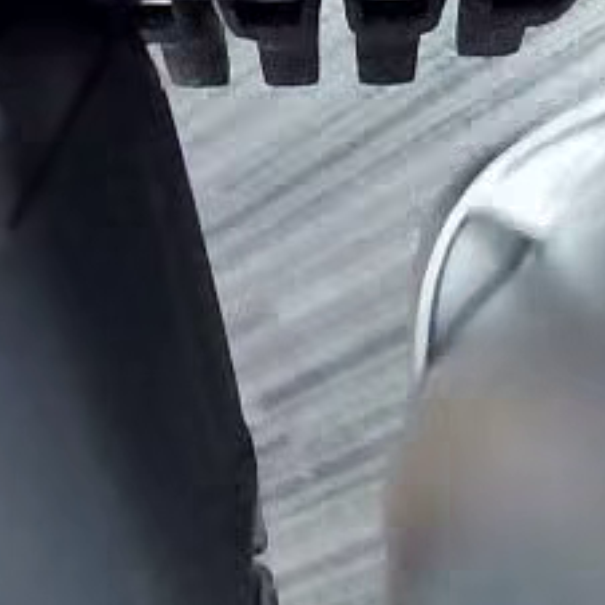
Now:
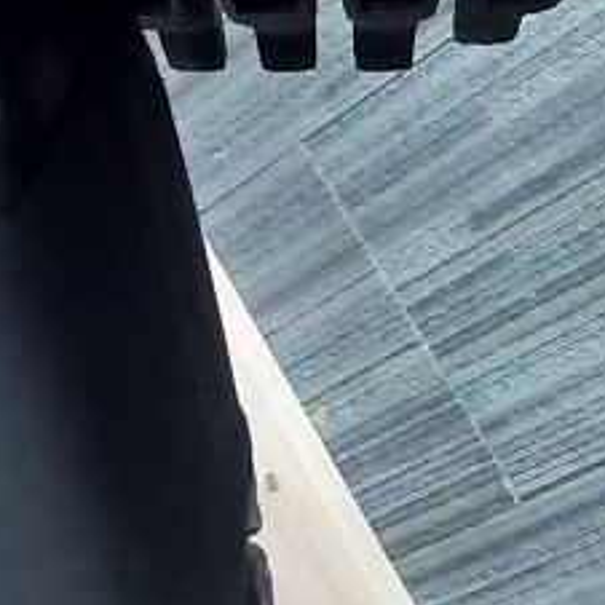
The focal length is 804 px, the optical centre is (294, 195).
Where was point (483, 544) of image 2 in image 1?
out of view
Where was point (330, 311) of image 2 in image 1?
hidden
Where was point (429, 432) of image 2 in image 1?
hidden
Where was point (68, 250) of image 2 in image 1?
on the gripper
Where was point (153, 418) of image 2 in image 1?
on the gripper
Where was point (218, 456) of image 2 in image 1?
on the gripper
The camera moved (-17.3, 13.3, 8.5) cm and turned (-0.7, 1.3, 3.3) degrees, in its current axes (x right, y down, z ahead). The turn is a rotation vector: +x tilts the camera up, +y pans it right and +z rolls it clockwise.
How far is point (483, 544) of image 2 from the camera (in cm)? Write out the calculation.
Same point in image 1: out of view, so can't triangulate
Estimated depth ≈ 60.0 cm
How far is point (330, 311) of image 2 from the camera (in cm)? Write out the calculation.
Same point in image 1: hidden, so can't triangulate
Estimated depth ≈ 63.0 cm
